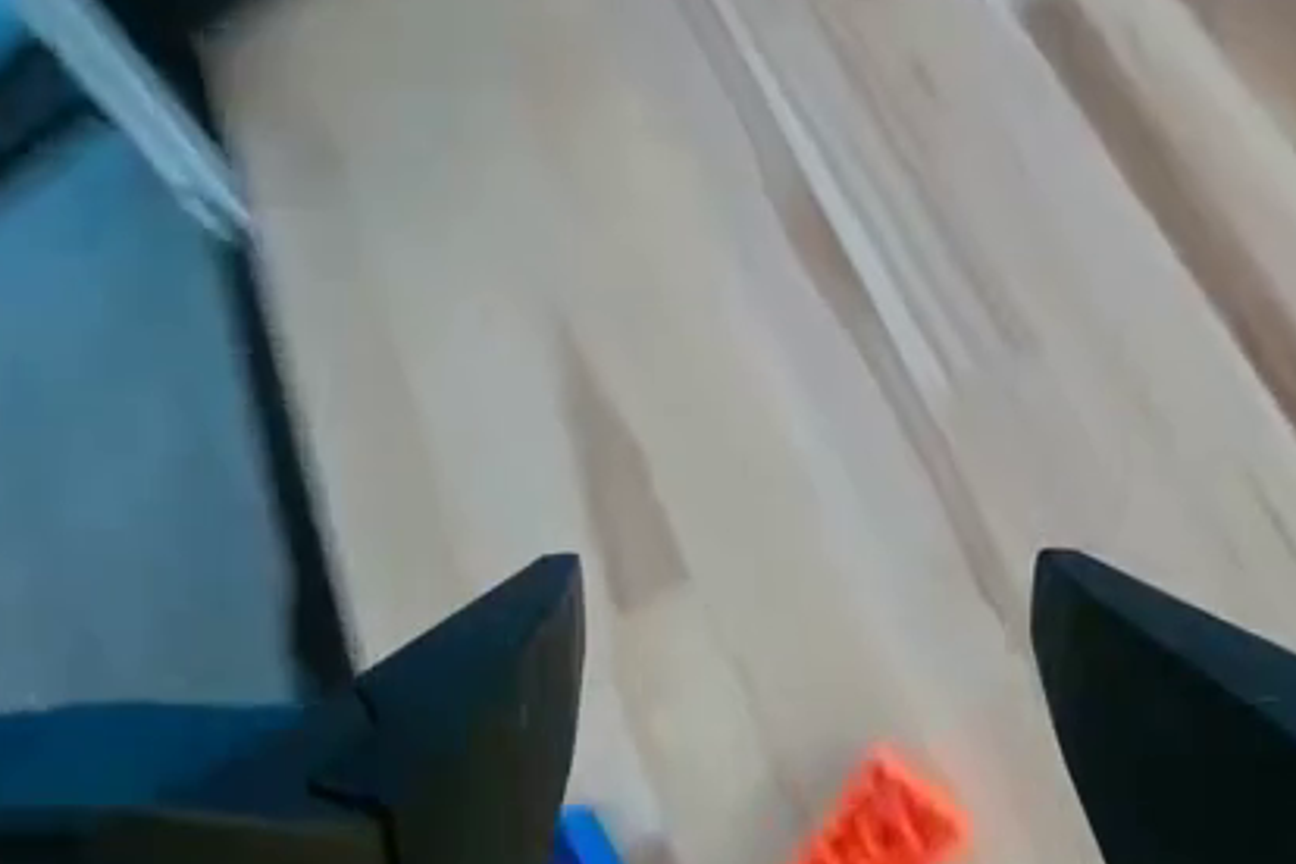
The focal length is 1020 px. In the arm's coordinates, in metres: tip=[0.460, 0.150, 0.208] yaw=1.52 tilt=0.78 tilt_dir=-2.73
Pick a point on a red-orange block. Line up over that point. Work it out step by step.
Red-orange block: pixel (887, 840)
Where the gripper would land: (1053, 692)
Offset right in the image ≈ -0.045 m
Offset up in the image ≈ -0.039 m
Image right, in the arm's axes = (cos(yaw), sin(yaw)) = (cos(1.52), sin(1.52)) = (0.051, 0.999)
Image up, in the arm's axes = (-sin(yaw), cos(yaw)) = (-0.999, 0.051)
Move = offset right · image right + offset up · image up = -0.045 · (0.051, 0.999) + (-0.039) · (-0.999, 0.051) = (0.037, -0.047) m
Goal = tip + move = (0.460, 0.150) + (0.037, -0.047) = (0.497, 0.103) m
Distance to move = √(0.037² + (-0.047)²) = 0.060 m
Lined up already (within 0.02 m)? 0.060 ≥ 0.02, so no
